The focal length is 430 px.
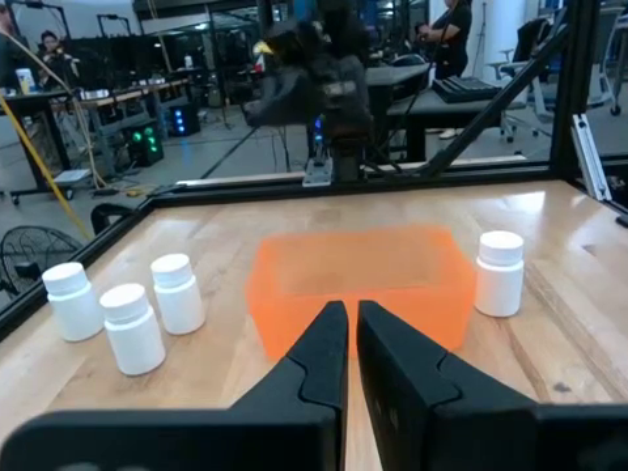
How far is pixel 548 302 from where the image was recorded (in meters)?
0.400

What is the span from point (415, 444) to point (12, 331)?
19.96 inches

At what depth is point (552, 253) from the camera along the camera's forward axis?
487 millimetres

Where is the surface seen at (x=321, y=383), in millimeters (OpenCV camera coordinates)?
(1, 23, 64)

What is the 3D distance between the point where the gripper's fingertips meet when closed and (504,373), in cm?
26.6

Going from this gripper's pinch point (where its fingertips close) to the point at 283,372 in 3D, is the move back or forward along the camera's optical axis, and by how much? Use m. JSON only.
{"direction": "back", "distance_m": 0.041}

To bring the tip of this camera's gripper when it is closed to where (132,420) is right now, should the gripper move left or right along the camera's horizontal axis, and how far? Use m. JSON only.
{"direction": "left", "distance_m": 0.024}

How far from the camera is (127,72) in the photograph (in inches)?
159.71

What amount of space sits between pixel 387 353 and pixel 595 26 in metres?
0.751

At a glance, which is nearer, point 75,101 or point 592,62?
point 592,62

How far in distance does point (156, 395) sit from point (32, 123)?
4116 mm

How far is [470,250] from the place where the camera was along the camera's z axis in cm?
51.1

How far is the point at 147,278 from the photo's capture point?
52.6 centimetres

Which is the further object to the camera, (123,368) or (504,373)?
(123,368)

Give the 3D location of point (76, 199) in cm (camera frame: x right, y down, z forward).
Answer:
(-201.2, -30.4, 354.6)

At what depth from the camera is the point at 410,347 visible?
7.7 cm

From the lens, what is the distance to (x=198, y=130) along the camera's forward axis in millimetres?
4885

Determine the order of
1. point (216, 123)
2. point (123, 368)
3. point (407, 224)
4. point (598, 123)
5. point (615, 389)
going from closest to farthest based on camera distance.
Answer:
point (615, 389)
point (123, 368)
point (407, 224)
point (598, 123)
point (216, 123)

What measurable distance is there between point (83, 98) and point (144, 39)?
104.8cm

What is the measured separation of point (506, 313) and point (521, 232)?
196mm

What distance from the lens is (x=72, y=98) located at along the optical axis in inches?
136.67

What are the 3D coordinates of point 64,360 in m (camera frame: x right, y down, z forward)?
(-0.232, 0.116, 0.388)

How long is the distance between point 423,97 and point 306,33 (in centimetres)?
87.4

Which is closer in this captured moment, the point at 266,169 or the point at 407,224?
the point at 407,224

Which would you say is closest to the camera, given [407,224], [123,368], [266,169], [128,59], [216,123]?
[123,368]

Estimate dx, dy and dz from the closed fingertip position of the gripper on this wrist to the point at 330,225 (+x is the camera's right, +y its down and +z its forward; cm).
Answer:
(1.5, -3.5, 51.9)

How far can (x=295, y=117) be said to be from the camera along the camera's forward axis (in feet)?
1.611
